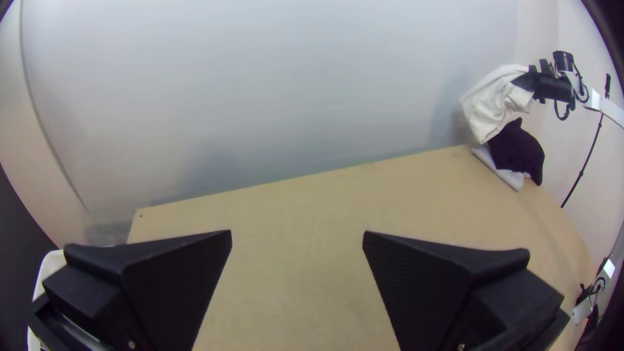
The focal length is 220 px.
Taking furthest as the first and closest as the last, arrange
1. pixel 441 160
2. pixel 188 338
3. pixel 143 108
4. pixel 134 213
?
pixel 134 213
pixel 441 160
pixel 143 108
pixel 188 338

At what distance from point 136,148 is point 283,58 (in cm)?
45.4

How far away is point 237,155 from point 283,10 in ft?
1.273

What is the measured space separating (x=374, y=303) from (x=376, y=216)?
177 mm

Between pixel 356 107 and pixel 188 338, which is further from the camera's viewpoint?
pixel 356 107

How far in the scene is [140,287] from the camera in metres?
0.044

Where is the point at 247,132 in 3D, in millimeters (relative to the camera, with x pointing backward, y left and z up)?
(-558, 124, 120)

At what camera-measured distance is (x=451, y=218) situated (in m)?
0.386

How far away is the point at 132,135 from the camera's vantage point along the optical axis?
473 mm

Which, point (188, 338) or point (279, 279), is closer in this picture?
point (188, 338)

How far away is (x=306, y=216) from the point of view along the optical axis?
428 mm

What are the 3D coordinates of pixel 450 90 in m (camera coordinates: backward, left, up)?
(-0.599, -0.534, 0.310)

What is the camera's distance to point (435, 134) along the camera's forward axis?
0.703m

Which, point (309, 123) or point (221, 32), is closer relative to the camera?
point (221, 32)

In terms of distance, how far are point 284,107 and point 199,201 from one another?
0.305 metres

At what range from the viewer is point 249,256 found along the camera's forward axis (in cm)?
36.7

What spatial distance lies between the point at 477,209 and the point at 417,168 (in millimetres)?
193

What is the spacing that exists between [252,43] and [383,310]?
56.4 cm

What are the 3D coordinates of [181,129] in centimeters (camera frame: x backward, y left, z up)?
(-50.5, 29.1, 12.9)

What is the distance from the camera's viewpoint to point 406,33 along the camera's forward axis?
0.461 meters

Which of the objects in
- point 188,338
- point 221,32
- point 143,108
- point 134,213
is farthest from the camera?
point 134,213

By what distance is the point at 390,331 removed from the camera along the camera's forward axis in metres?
0.246

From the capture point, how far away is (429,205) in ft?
1.381
